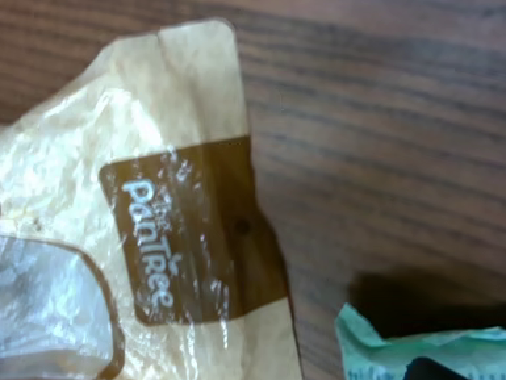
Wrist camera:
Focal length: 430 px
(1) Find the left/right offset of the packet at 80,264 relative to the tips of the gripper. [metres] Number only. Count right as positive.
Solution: -0.050
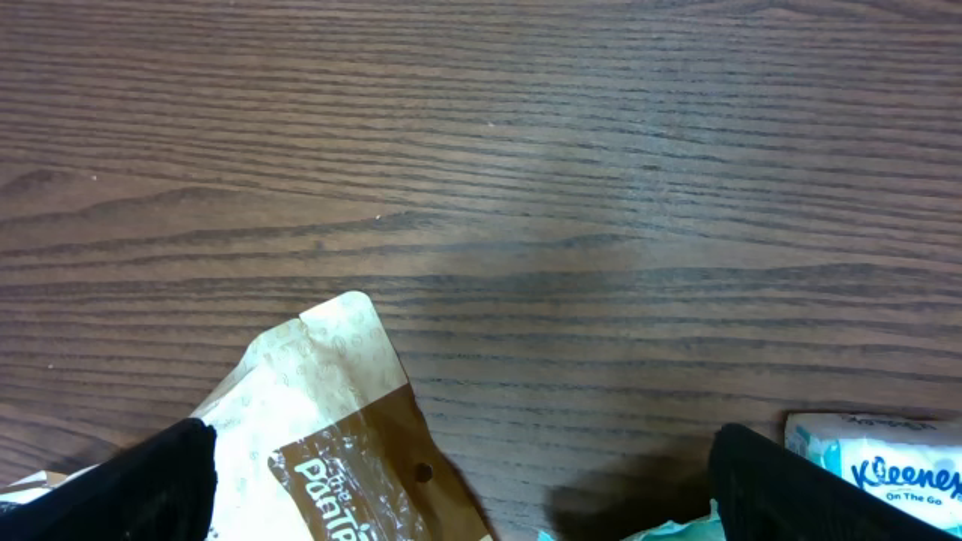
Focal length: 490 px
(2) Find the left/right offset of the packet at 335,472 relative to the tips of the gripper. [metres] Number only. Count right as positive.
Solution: -0.054
